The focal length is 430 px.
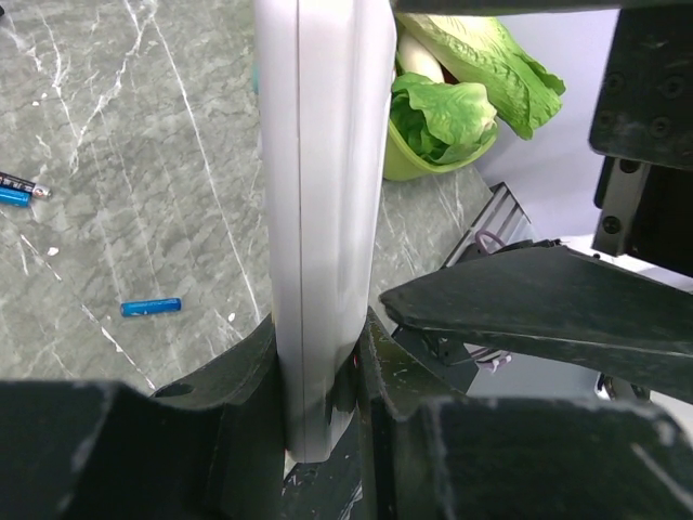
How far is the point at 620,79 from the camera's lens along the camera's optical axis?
11.7 cm

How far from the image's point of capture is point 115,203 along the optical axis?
0.34m

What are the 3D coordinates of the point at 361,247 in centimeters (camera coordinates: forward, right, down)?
(8.4, 0.3, -0.3)

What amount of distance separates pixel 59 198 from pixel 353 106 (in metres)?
0.33

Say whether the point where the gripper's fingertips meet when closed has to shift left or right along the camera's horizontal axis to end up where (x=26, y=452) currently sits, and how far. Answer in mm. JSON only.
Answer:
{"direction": "left", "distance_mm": 18}

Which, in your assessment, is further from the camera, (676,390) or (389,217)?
(389,217)

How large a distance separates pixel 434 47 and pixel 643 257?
492 mm

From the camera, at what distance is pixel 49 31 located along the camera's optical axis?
0.35m

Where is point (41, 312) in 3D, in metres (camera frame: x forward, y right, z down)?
(0.289, -0.209, 0.034)

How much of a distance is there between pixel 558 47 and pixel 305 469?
2.100ft

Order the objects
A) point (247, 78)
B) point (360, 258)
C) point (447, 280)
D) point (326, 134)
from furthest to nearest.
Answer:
point (247, 78), point (447, 280), point (360, 258), point (326, 134)

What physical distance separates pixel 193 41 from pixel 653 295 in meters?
0.47

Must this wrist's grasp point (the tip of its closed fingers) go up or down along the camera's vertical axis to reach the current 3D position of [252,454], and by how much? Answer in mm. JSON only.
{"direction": "down", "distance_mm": 17}

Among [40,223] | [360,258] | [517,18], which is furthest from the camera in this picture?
[517,18]

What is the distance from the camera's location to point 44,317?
0.950ft

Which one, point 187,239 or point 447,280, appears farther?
point 187,239

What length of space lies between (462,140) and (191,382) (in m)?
0.45

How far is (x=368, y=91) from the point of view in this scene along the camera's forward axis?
0.07 meters

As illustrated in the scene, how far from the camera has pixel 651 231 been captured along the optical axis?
13.4 cm

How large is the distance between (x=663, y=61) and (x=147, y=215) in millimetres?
350

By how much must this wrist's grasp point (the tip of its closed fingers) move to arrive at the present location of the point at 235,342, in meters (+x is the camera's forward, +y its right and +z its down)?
(0.219, -0.089, 0.052)

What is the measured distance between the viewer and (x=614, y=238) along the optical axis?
13.5cm

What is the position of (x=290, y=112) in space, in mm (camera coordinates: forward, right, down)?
(62, -8, -22)

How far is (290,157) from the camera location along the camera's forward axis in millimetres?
66

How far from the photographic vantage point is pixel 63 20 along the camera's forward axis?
1.184 ft

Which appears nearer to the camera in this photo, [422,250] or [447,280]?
[447,280]

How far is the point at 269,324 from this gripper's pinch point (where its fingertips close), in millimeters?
34
